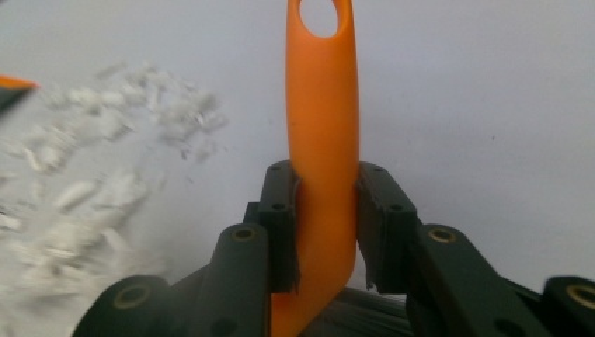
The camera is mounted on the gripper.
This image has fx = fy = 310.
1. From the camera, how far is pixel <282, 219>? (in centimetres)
About 7.5 centimetres.
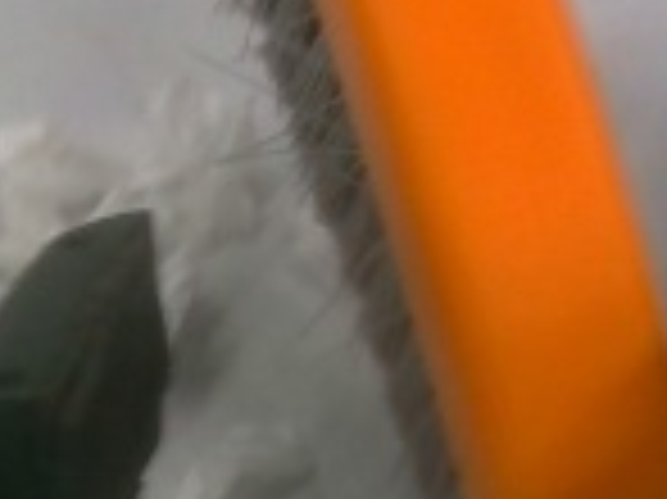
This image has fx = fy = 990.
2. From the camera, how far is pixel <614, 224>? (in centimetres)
About 8.9 centimetres.
